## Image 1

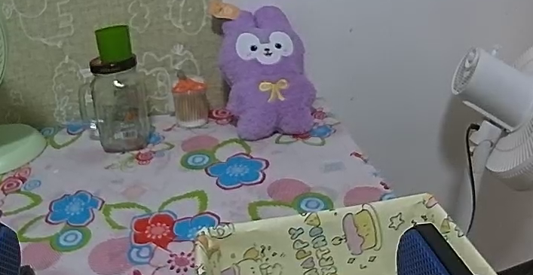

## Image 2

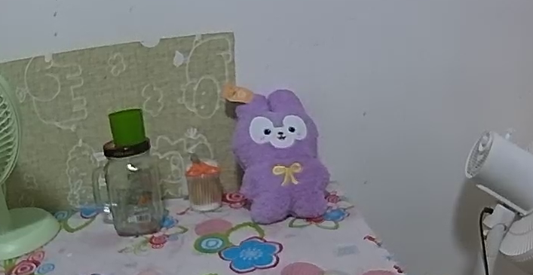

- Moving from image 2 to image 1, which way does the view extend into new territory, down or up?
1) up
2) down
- 2
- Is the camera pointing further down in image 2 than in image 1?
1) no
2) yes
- 1
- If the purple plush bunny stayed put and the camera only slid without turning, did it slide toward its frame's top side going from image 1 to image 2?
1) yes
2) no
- 1
